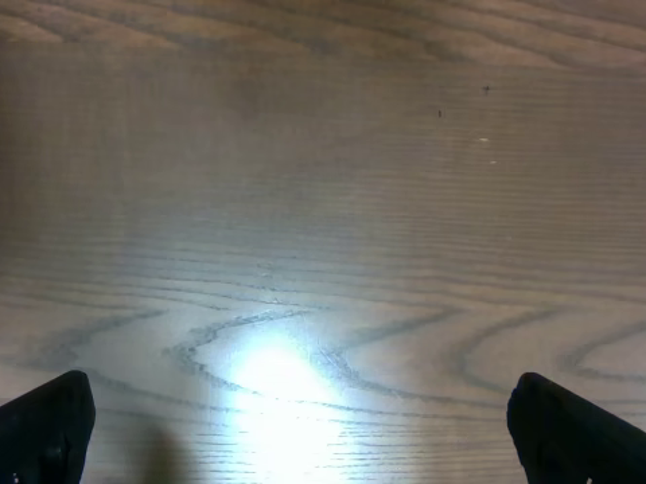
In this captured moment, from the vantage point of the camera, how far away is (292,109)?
301 mm

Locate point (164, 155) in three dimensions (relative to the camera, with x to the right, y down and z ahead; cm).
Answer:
(-10.9, -6.0, 29.6)

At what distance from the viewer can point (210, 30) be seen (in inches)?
11.28

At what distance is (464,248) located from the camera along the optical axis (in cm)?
33.2

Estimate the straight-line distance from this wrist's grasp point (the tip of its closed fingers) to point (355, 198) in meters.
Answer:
0.23

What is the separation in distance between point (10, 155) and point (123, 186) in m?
0.08

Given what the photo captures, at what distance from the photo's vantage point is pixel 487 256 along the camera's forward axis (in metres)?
0.34

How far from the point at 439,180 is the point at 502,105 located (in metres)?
0.07

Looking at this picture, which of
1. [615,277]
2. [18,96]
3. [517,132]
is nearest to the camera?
[18,96]

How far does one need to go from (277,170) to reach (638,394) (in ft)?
1.14

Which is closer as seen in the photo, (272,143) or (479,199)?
(272,143)

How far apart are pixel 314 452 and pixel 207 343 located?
123 millimetres

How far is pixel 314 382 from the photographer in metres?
0.34

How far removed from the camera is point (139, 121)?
290 millimetres

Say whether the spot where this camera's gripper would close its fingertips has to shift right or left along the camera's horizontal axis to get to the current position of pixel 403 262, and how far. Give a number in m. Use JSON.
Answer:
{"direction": "right", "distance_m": 0.065}

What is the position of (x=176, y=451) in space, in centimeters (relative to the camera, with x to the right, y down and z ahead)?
(-11.3, 16.2, 33.1)

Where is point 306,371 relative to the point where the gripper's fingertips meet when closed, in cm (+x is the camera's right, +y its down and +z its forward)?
(-0.7, 6.5, 23.8)

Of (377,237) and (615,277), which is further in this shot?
(615,277)

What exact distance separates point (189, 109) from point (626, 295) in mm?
361

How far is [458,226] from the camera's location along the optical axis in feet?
1.08

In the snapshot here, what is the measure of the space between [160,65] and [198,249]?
12.7cm

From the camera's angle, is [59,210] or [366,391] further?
[366,391]

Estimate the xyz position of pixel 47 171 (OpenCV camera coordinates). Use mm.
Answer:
(-188, -48, 288)

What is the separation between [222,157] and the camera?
0.30 m

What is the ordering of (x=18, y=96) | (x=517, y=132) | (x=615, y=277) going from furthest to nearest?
(x=615, y=277) → (x=517, y=132) → (x=18, y=96)

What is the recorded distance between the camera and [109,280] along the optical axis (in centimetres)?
30.4

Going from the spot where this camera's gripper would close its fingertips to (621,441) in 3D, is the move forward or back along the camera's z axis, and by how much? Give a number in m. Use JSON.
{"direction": "back", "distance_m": 0.029}
